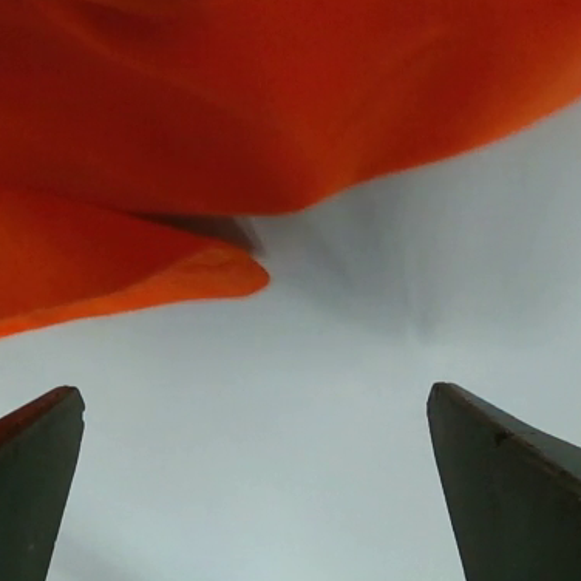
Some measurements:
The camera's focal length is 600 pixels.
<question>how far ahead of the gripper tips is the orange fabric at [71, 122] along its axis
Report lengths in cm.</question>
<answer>2.9 centimetres</answer>
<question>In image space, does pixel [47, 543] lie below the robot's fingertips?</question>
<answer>Yes</answer>
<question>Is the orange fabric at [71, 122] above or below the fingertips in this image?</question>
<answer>Above</answer>
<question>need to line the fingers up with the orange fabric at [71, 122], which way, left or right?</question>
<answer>Left</answer>
